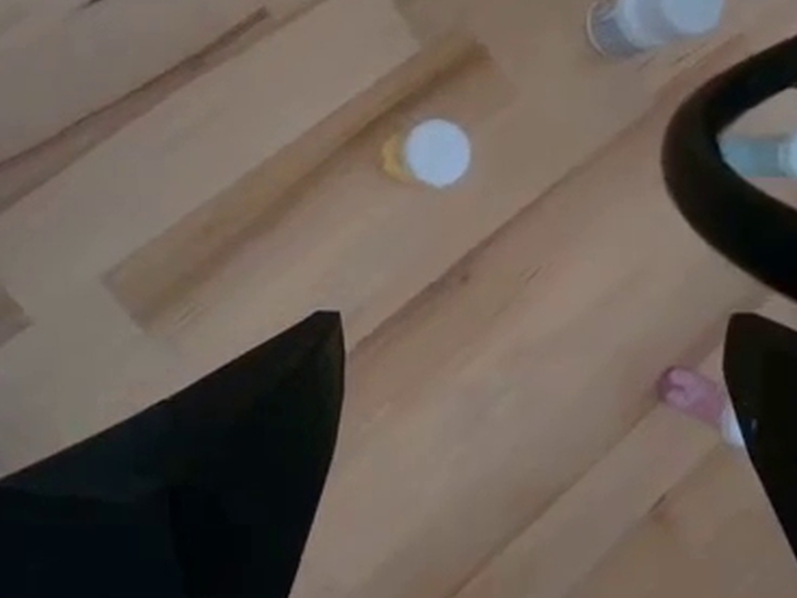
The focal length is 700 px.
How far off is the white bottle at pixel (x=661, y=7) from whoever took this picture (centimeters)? The camera is separated from the white bottle at pixel (x=661, y=7) by 30.2 cm.
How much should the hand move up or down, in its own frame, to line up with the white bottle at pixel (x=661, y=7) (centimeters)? To line the gripper up with the white bottle at pixel (x=661, y=7) in its own frame, it must move 4.2 cm up.
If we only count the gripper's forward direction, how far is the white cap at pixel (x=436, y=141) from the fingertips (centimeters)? The white cap at pixel (x=436, y=141) lies ahead of the gripper tips, along the gripper axis, by 17.2 cm.
